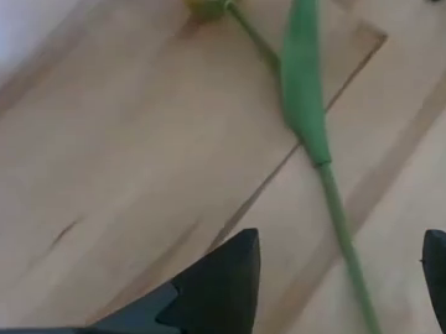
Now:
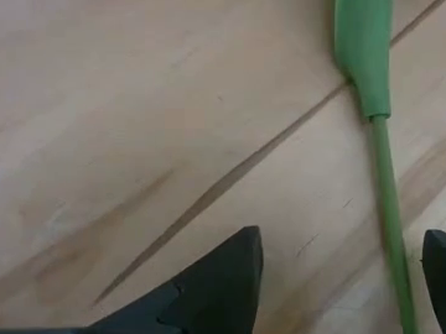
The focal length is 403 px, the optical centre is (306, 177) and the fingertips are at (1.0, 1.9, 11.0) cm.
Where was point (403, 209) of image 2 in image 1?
[350, 226]
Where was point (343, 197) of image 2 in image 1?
[309, 224]
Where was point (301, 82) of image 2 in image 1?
[271, 147]
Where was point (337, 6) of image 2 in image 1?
[284, 88]
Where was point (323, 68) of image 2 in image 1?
[284, 133]
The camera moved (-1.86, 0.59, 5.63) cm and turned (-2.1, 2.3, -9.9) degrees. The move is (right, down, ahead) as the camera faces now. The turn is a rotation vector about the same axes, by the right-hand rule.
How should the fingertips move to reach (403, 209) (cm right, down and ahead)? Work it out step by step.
In image 1: (350, 226)
Lens distortion: small
With the camera's turn undone = (350, 226) rotated by (2.1, -2.3, 9.9) degrees = (326, 216)
Disparity in x = 326 - 403 = -77 px
Pixels from centre = 326 - 306 = 20 px
Depth = (focal length * move right - pixels from centre * move ahead) / disparity = (403 * (-1.86) - 20 * 5.63) / (-77) = (-749.58 - 112.6) / (-77) = -862.18 / (-77) = 11.2 cm
Right of the camera = (x - centre x) * depth / focal length = (403 - 306) * 11.2 / 403 = 2.7 cm
Down from the camera = (y - centre y) * depth / focal length = (209 - 177) * 11.2 / 403 = 0.9 cm
From the fingertips = (right, down, depth) - fingertips = (2.7, 0.9, 11.2) - (1.0, 1.9, 11.0) = (1.7, -1.0, 0.2) cm
If I closed now, would that point be between the fingertips? maybe
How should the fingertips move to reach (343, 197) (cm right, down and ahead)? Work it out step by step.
In image 1: (309, 224)
Lens distortion: small
With the camera's turn undone = (309, 224) rotated by (2.1, -2.3, 9.9) degrees = (286, 208)
Disparity in x = 286 - 343 = -57 px
Pixels from centre = 286 - 306 = -20 px
Depth = (focal length * move right - pixels from centre * move ahead) / disparity = (403 * (-1.86) - (-20) * 5.63) / (-57) = (-749.58 - (-112.6)) / (-57) = -636.98 / (-57) = 11.2 cm
Right of the camera = (x - centre x) * depth / focal length = (343 - 306) * 11.2 / 403 = 1.0 cm
Down from the camera = (y - centre y) * depth / focal length = (197 - 177) * 11.2 / 403 = 0.6 cm
From the fingertips = (right, down, depth) - fingertips = (1.0, 0.6, 11.2) - (1.0, 1.9, 11.0) = (0.0, -1.3, 0.2) cm
If I closed now, would that point be between the fingertips? maybe
